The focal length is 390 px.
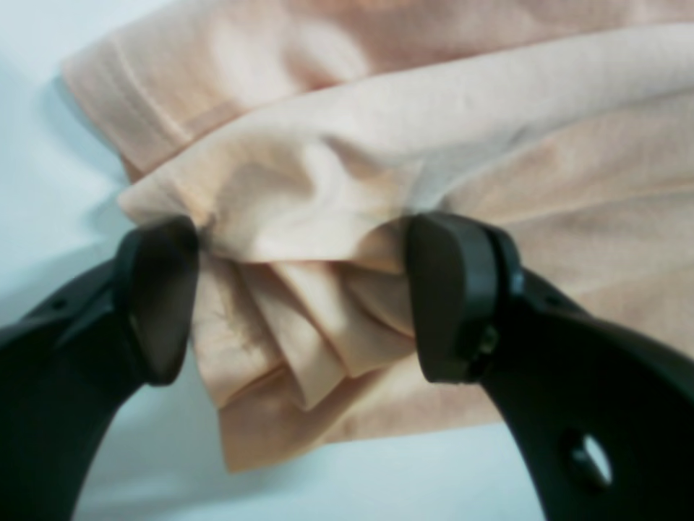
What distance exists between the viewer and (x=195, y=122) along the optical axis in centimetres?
11.2

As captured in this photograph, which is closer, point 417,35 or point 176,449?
point 417,35

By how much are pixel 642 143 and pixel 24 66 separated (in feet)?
0.639

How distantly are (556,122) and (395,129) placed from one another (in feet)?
0.139

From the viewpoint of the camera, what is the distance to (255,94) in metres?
0.114

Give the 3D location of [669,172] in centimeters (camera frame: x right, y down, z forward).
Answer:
(8.7, -2.4, 11.3)

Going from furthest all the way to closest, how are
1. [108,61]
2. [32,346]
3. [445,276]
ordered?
[108,61] > [445,276] > [32,346]

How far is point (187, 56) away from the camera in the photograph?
11.5 cm

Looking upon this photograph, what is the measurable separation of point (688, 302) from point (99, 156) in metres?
0.191

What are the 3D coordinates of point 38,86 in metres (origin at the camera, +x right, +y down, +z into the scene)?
(-0.108, -0.061, 0.128)

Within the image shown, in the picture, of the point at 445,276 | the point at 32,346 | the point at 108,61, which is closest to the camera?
the point at 32,346

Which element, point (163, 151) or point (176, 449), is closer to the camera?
point (163, 151)

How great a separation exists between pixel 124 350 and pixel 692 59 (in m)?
0.151

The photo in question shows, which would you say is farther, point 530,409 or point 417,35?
point 417,35

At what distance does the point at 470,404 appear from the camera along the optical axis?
0.123m

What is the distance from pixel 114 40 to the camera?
0.382ft

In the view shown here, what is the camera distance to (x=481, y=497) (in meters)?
0.149

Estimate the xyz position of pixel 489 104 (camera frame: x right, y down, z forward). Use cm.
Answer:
(3.6, -4.0, 10.4)

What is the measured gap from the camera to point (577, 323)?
0.067 metres

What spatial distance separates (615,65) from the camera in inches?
4.10

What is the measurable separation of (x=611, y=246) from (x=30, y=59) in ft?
0.641

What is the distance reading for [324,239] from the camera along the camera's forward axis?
4.19 inches

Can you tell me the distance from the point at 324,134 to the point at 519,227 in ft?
0.202
